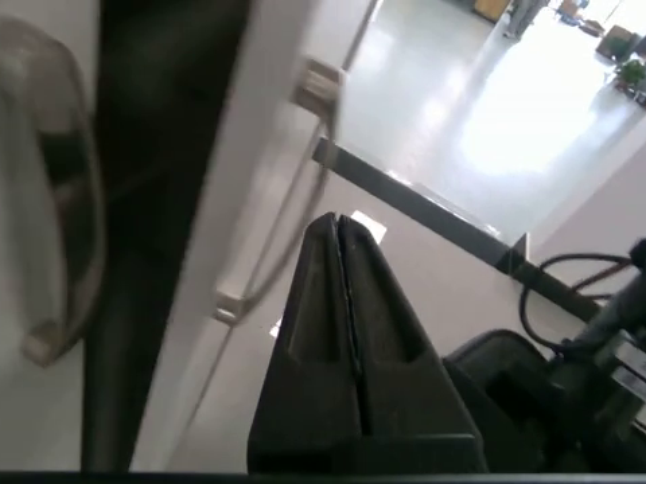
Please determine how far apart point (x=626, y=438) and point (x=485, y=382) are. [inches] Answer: Approximately 3.5 inches.
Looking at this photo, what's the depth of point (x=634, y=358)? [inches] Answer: Approximately 9.3 inches.
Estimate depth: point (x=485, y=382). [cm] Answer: Approximately 33.9 centimeters.
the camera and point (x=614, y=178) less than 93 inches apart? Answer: Yes.
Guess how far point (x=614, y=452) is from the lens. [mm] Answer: Approximately 283 millimeters.
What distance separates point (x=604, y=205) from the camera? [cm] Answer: Approximately 141.4 centimeters.
